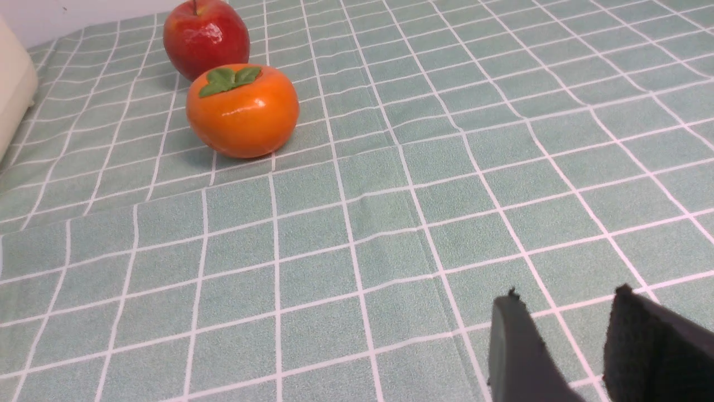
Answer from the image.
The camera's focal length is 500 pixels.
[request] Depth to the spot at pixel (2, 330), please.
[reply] 0.314m
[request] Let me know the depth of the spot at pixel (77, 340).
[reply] 0.298m
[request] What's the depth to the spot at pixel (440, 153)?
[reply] 0.370m
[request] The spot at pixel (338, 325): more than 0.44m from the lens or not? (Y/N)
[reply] N
